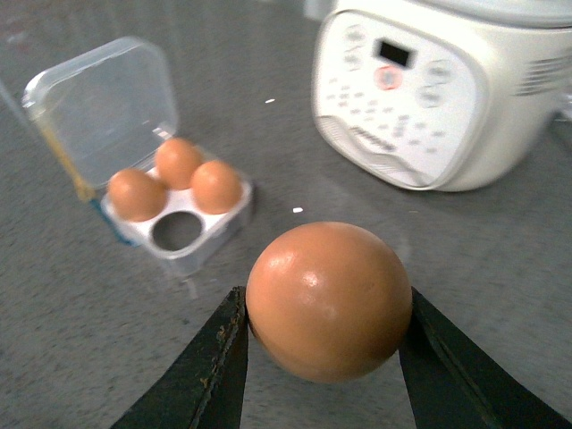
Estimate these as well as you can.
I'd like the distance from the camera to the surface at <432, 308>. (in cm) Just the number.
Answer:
8.7
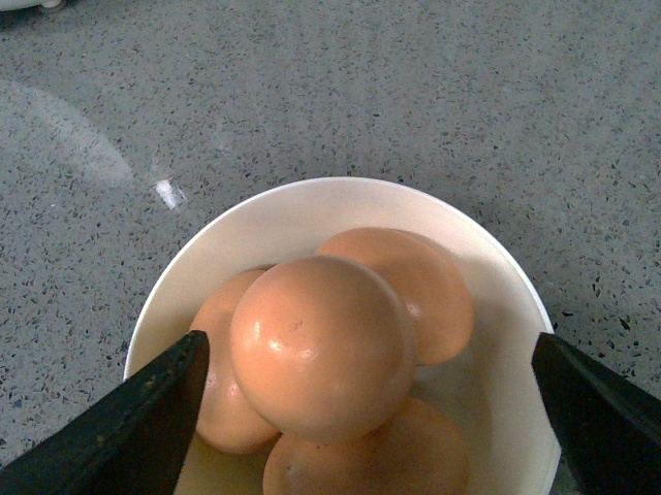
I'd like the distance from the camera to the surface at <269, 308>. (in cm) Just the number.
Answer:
8.1
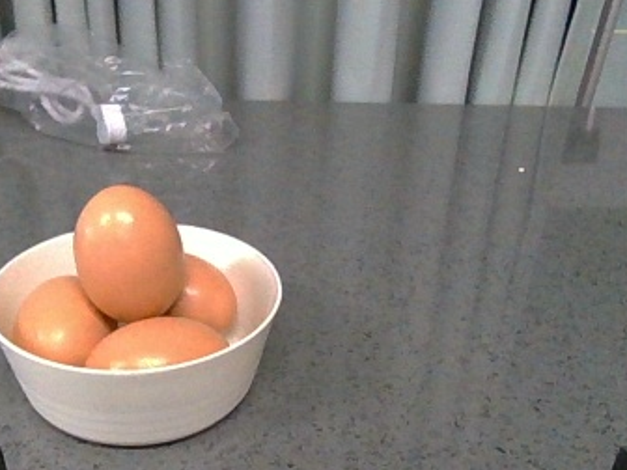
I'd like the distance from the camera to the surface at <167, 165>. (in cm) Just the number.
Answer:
55.3
